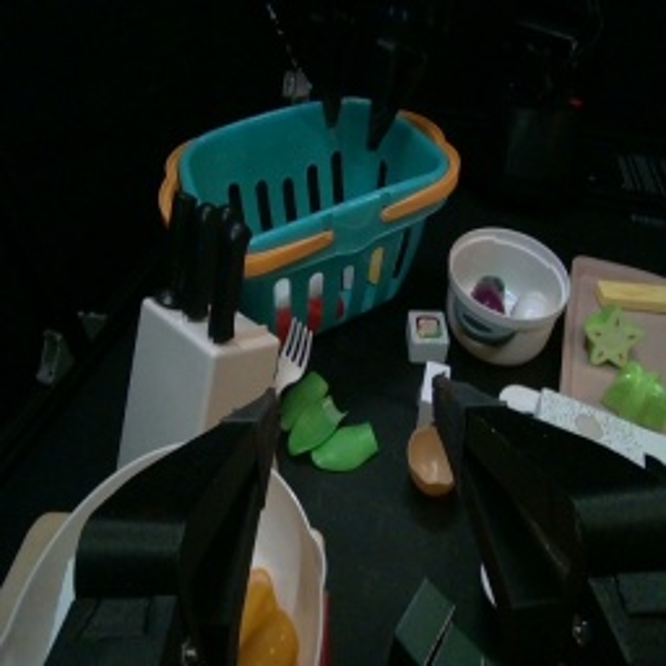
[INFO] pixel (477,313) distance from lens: 36 centimeters
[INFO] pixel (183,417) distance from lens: 25 centimeters
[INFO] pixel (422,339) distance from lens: 38 centimeters
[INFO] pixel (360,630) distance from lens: 26 centimeters
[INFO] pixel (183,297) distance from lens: 25 centimeters
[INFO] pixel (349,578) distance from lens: 28 centimeters
